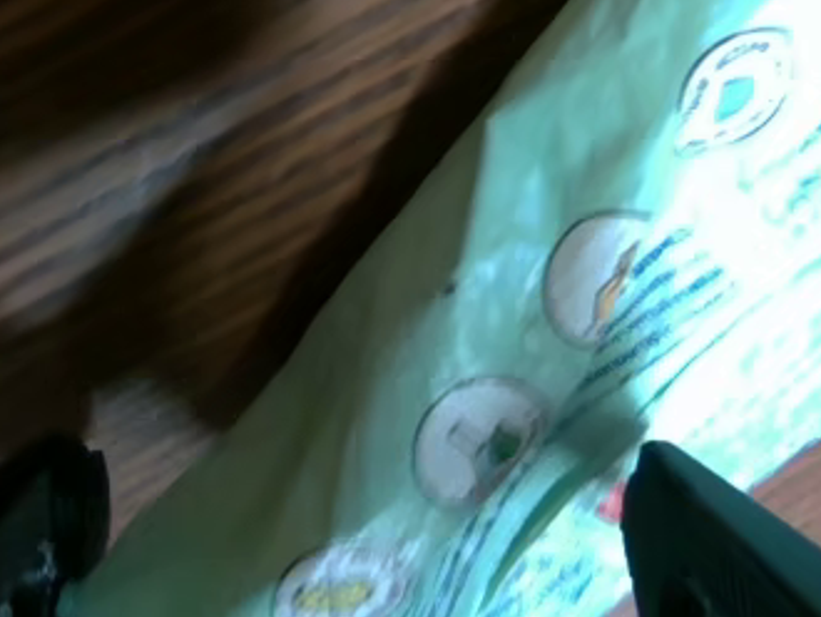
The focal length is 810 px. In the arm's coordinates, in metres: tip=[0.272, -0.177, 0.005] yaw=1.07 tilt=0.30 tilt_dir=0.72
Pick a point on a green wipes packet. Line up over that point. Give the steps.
Green wipes packet: at (779, 138)
Going straight down, the gripper lands at: (349, 476)
Offset right in the image ≈ 0.040 m
Offset up in the image ≈ 0.044 m
Image right, in the arm's axes = (cos(yaw), sin(yaw)) = (cos(1.07), sin(1.07)) = (0.480, 0.877)
Image up, in the arm's axes = (-sin(yaw), cos(yaw)) = (-0.877, 0.480)
Move = offset right · image right + offset up · image up = 0.040 · (0.480, 0.877) + 0.044 · (-0.877, 0.480) = (-0.019, 0.056) m
New position = tip + move = (0.272, -0.177) + (-0.019, 0.056) = (0.253, -0.121) m
Length of the move = √((-0.019)² + 0.056²) = 0.059 m
Lined up to begin with (within 0.02 m)? 0.059 ≥ 0.02, so no
